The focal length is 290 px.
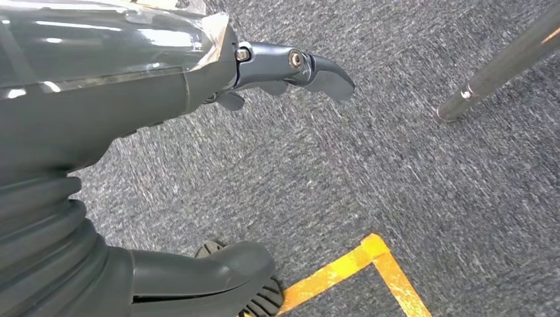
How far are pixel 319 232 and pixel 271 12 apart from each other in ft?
1.56

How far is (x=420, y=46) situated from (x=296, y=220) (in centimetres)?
42.5

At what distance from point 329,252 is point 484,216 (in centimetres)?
28.8

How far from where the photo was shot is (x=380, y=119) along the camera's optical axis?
0.56 m

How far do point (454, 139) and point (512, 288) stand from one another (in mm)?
280

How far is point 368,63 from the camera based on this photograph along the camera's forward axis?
0.57 m

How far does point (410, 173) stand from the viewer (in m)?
0.54

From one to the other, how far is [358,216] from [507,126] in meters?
0.32

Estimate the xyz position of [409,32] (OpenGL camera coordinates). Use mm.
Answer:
(258, 259, -566)

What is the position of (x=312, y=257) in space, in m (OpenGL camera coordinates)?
(0.060, -0.188, -0.555)

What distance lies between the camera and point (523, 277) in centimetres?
49.1

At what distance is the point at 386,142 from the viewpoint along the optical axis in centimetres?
55.4

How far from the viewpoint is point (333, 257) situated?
0.55 m

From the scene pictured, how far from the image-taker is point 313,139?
1.893ft

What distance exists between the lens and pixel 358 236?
1.786 feet

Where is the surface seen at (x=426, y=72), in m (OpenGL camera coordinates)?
(0.286, 0.173, -0.554)

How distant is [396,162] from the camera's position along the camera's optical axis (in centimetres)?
54.7

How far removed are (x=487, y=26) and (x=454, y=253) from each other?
1.438ft
